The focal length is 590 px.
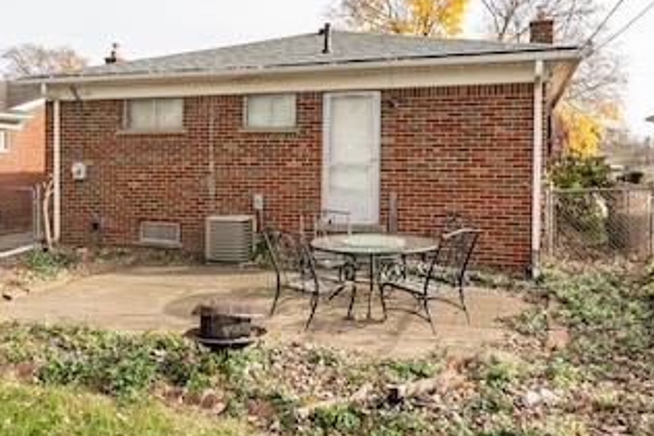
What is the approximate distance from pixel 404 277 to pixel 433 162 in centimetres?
302

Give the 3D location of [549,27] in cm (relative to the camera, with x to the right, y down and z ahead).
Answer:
(472, -411, 1273)

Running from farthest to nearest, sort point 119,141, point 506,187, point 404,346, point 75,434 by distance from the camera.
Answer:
1. point 119,141
2. point 506,187
3. point 404,346
4. point 75,434

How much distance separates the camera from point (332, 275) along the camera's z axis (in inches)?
314

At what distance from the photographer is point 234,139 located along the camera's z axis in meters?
9.97

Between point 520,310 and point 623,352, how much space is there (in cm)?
151

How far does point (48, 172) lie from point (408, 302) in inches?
300

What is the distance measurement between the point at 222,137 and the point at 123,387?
6.25m

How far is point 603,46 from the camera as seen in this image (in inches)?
1093

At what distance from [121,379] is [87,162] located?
7259mm

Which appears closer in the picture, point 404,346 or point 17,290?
point 404,346

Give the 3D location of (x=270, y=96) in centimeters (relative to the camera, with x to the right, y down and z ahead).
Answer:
(-99, -209, 979)

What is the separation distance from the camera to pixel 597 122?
2822 cm

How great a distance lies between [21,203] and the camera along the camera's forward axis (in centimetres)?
1689

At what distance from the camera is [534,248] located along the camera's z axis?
347 inches

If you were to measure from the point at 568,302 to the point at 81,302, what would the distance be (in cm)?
586

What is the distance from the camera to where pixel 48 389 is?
434cm

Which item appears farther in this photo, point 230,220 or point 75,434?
point 230,220

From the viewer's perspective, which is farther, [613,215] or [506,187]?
[613,215]

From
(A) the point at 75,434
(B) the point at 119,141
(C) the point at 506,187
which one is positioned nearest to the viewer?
(A) the point at 75,434

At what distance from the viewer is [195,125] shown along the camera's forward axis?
10.1 meters

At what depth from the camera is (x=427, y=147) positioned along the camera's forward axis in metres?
9.16

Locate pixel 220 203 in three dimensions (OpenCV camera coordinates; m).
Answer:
(-1.88, -0.27, 10.08)
